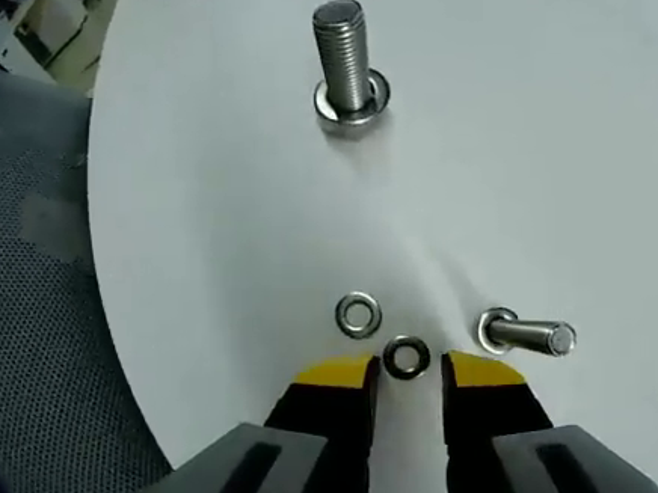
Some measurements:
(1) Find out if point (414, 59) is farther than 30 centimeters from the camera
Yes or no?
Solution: no
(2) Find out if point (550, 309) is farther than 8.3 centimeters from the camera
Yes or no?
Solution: yes
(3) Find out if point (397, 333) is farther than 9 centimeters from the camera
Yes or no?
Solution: yes
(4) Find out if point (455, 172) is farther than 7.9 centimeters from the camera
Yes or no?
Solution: yes
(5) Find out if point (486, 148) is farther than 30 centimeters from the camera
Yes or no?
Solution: no
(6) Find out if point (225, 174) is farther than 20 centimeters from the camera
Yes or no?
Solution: no
